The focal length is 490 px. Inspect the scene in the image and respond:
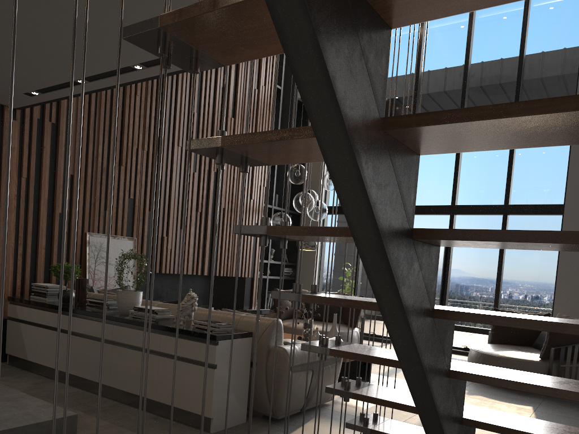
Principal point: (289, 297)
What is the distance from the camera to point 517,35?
8013 mm

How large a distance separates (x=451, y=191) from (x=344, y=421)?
23.7 ft

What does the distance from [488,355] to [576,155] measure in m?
3.60

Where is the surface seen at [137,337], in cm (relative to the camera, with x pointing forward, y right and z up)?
(391, -120, -32)

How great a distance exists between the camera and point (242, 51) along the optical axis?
127 cm

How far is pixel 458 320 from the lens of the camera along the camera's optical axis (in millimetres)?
1491

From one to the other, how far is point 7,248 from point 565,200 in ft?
25.0

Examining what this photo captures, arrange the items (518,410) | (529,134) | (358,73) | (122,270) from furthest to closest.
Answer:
(518,410) → (122,270) → (529,134) → (358,73)

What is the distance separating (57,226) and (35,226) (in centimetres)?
24

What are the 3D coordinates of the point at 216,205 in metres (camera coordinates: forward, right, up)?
(1.47, -0.22, 0.27)

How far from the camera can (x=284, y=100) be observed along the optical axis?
31.8 ft

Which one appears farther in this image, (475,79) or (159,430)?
(475,79)

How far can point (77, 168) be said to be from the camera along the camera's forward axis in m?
1.15

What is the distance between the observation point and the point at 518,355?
5843mm

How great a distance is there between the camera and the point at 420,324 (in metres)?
1.44

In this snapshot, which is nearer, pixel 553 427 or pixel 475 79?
pixel 553 427

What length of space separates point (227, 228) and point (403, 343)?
6821mm

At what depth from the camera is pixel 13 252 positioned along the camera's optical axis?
5287 millimetres

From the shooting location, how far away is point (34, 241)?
5472 mm

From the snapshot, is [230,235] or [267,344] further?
[230,235]

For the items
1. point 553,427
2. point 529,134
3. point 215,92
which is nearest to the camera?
point 529,134

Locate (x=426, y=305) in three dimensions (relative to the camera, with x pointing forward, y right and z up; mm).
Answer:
(1465, 404, -23)

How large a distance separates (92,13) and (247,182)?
5344mm
